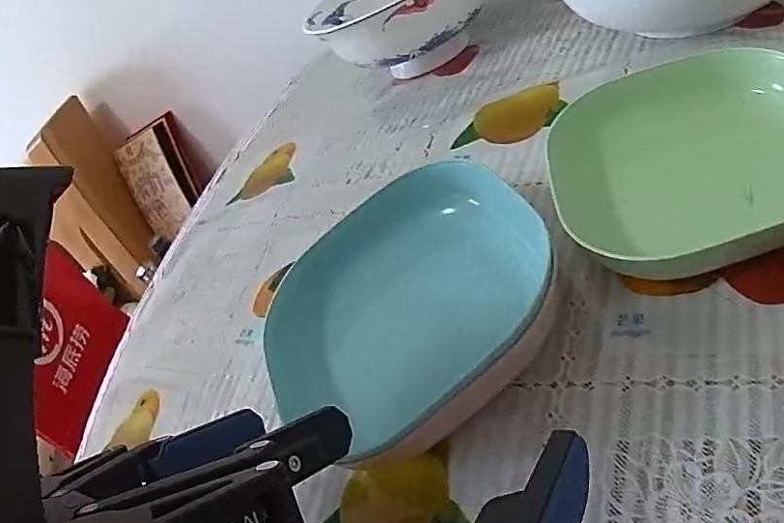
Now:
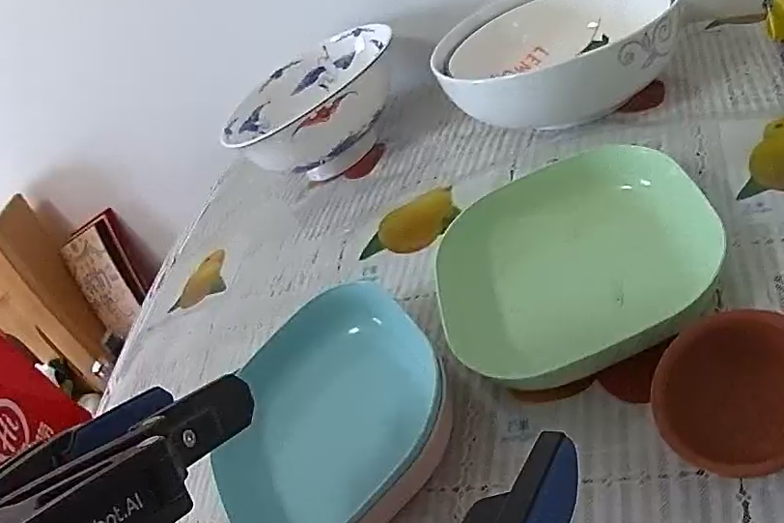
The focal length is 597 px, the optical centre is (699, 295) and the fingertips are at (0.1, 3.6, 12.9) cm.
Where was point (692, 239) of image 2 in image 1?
out of view
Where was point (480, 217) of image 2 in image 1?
[591, 109]
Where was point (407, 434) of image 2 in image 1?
[502, 323]
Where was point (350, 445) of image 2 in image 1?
[430, 332]
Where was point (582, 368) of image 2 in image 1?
[709, 260]
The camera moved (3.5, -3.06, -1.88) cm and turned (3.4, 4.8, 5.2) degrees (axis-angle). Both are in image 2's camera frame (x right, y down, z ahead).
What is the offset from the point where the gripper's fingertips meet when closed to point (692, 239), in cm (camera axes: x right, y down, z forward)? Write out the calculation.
Same point in image 1: out of view, so can't triangulate
Depth by eye ≈ 28.5 cm
Right of the camera = (x - centre x) · depth / focal length = (692 - 699) · 28.5 / 597 = -0.3 cm
Down from the camera = (y - centre y) · depth / focal length = (239 - 295) · 28.5 / 597 = -2.7 cm
From the fingertips = (right, down, depth) - fingertips = (-0.3, -2.7, 28.5) - (0.1, 3.6, 12.9) = (-0.4, -6.3, 15.6) cm
Is that point where the fingertips would close? no
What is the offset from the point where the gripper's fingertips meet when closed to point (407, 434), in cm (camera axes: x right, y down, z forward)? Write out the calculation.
Same point in image 1: (502, 323)
Lens distortion: too large to triangulate
Depth by eye ≈ 24.0 cm
Right of the camera ≈ -13.1 cm
Down from the camera ≈ 6.3 cm
From the fingertips = (right, down, depth) - fingertips = (-13.1, 6.3, 24.0) - (0.1, 3.6, 12.9) = (-13.2, 2.7, 11.1) cm
Is that point where the fingertips would close? no
